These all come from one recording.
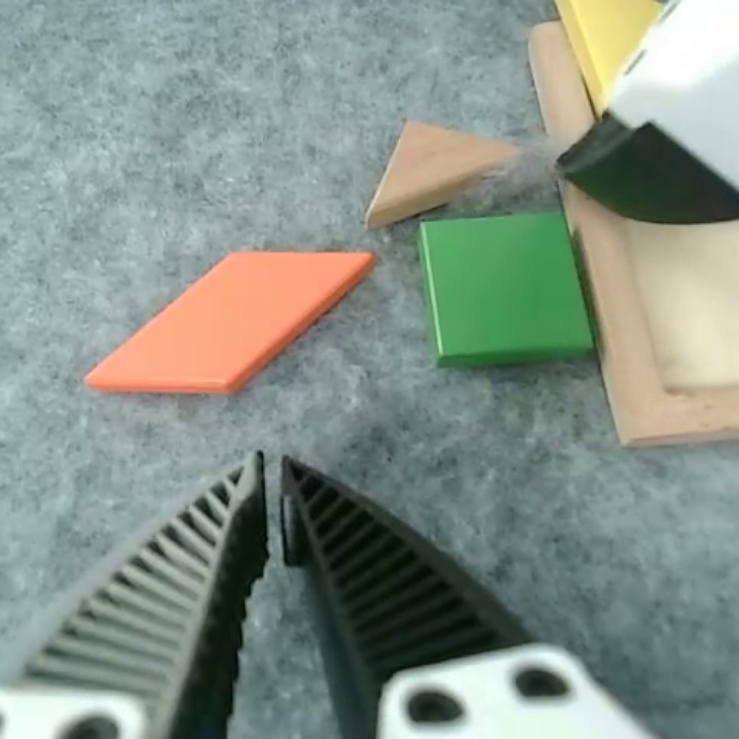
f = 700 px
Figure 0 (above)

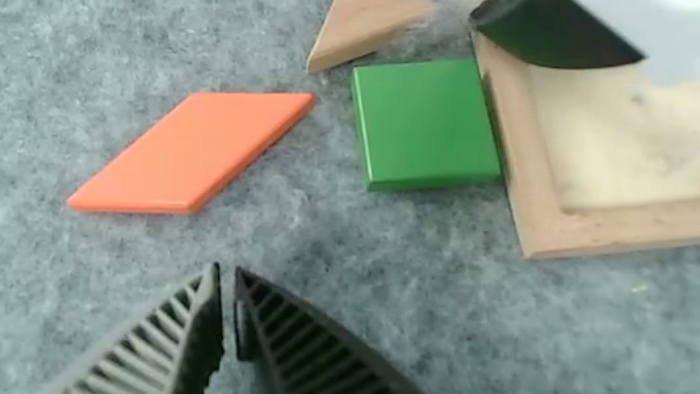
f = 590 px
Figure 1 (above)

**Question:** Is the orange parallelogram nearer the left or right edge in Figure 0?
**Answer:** left

